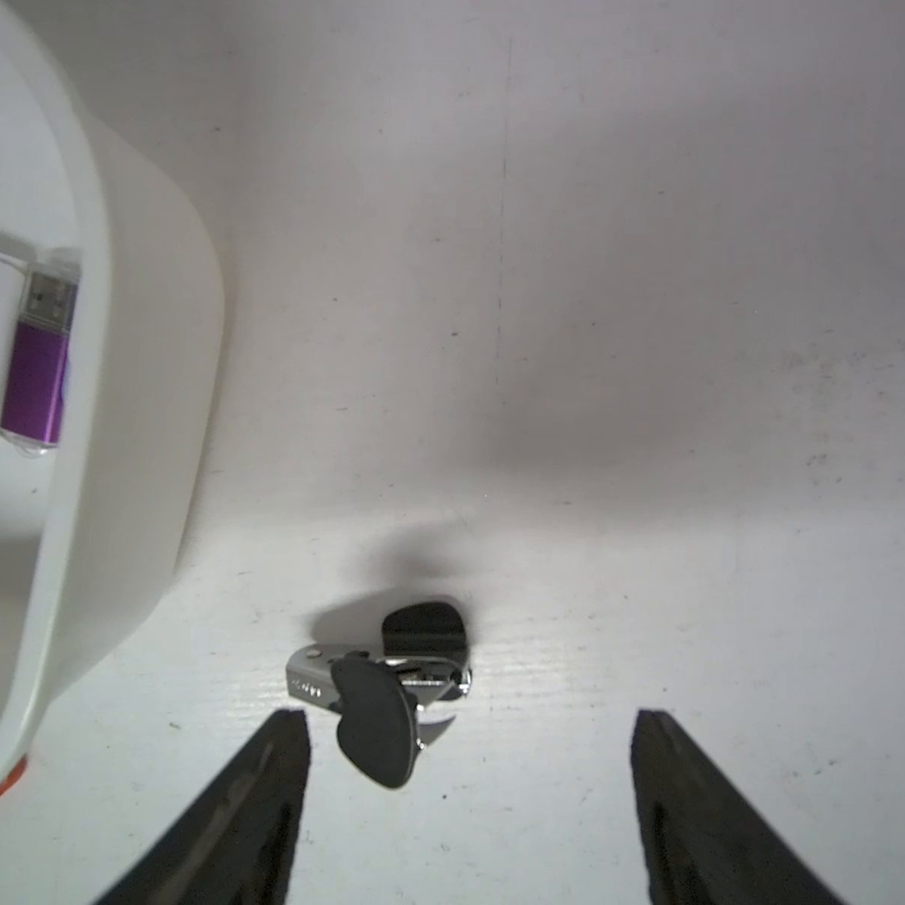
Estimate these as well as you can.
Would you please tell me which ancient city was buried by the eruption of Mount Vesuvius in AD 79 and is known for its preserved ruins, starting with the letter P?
Pompeii
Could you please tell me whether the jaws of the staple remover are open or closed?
The jaws of the staple remover are open.
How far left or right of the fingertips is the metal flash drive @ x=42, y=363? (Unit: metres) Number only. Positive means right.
-0.121
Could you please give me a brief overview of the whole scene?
A staple remover with black grips rests on a pale, slightly marked surface between two dark gripper fingers. To the left is part of a white container with a purple USB stick inside it. The rest of the surface is mostly bare.
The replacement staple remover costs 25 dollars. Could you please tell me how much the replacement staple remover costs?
25 dollars
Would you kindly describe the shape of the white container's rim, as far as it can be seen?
The visible part of the rim is a smooth, rounded curve.
